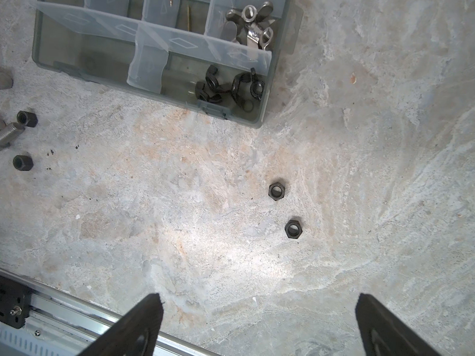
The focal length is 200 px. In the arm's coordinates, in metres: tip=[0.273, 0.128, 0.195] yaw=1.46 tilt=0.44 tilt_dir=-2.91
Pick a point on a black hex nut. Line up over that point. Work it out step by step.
Black hex nut: pixel (294, 230)
Where the gripper would land: (276, 222)
Gap right in the image ~ 0.024 m
Gap up in the image ~ -0.008 m
Image right, in the arm's axes = (cos(yaw), sin(yaw)) = (cos(1.46), sin(1.46)) = (0.111, 0.994)
Image up, in the arm's axes = (-sin(yaw), cos(yaw)) = (-0.994, 0.111)
Move = gap right * image right + gap up * image up = 0.024 * (0.111, 0.994) + (-0.008) * (-0.994, 0.111) = (0.011, 0.023) m
New position = tip + move = (0.273, 0.128) + (0.011, 0.023) = (0.284, 0.151) m
Length of the move = sqrt(0.011**2 + 0.023**2) = 0.025 m
Lined up before the move (within 0.02 m)? 0.025 >= 0.02, so no
